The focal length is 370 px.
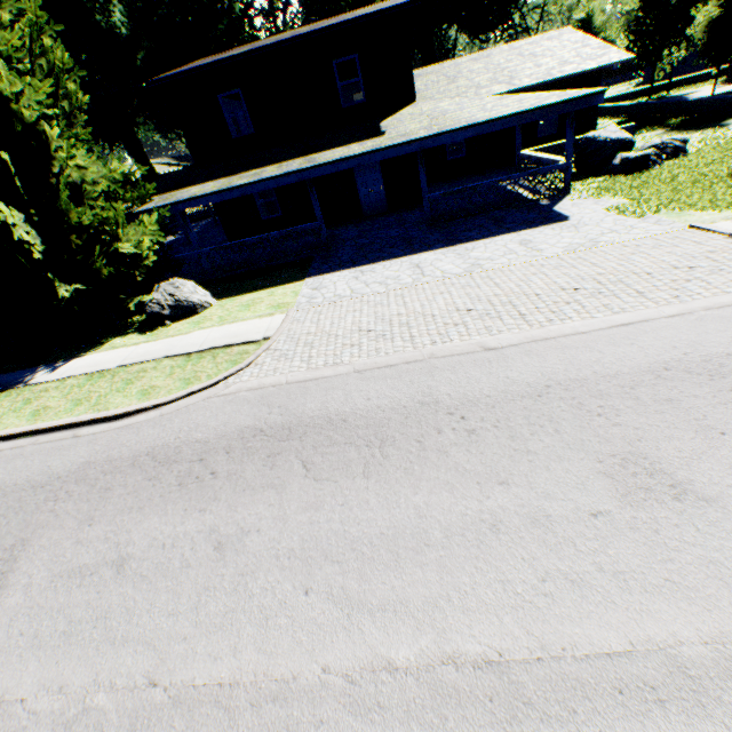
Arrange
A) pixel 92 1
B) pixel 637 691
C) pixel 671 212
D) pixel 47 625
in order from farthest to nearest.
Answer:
1. pixel 92 1
2. pixel 671 212
3. pixel 47 625
4. pixel 637 691

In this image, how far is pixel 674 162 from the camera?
527 inches

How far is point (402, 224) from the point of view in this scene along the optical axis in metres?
15.1

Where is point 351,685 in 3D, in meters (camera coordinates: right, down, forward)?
(-0.12, 2.60, 2.98)

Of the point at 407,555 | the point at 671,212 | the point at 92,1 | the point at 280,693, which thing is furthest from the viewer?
the point at 92,1

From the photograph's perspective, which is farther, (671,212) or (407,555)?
(671,212)

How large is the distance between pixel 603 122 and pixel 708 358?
29.6m

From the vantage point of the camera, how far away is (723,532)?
3.29m

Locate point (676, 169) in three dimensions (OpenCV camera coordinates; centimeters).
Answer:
(1076, -680, 1269)

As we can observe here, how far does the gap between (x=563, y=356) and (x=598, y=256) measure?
13.8ft

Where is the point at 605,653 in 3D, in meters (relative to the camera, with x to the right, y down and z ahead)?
(1.83, 2.20, 2.79)

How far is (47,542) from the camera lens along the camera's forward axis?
5.00 m

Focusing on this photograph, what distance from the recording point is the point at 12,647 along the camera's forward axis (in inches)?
153

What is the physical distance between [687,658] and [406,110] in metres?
17.4

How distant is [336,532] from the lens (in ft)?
13.6

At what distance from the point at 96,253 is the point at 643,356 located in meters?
12.8

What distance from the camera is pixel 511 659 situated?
2.89 metres

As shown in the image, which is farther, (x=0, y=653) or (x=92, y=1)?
(x=92, y=1)

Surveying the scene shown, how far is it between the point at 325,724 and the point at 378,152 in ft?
44.4

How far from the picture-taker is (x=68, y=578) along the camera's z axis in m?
4.45

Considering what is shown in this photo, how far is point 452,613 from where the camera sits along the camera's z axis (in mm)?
3236

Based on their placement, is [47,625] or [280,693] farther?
[47,625]

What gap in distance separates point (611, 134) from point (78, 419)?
19923 mm
